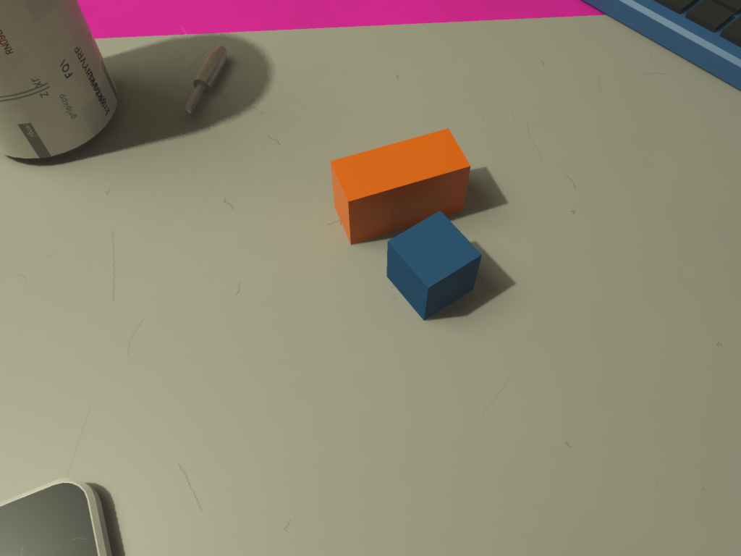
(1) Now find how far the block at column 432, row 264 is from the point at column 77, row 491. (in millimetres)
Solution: It comes to 138 mm.
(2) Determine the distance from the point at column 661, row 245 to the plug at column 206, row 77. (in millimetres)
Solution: Looks like 216 mm.
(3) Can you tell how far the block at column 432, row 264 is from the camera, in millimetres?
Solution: About 228 mm.
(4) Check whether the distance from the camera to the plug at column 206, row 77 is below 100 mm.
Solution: No
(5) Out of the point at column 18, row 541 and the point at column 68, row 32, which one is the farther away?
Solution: The point at column 68, row 32 is the farther one.
